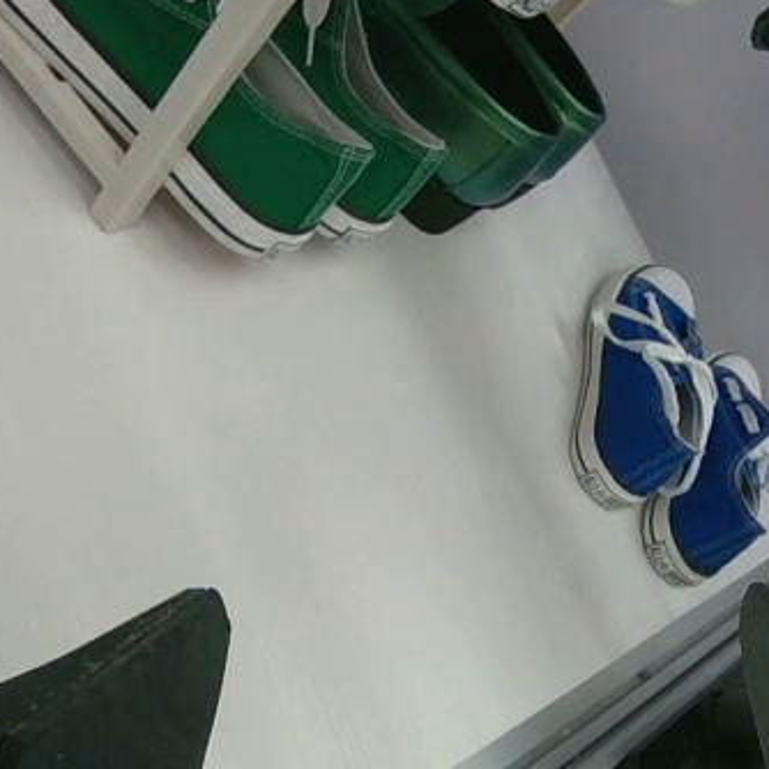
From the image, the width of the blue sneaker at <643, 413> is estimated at 9 cm.
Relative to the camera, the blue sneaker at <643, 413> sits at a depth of 59 cm.
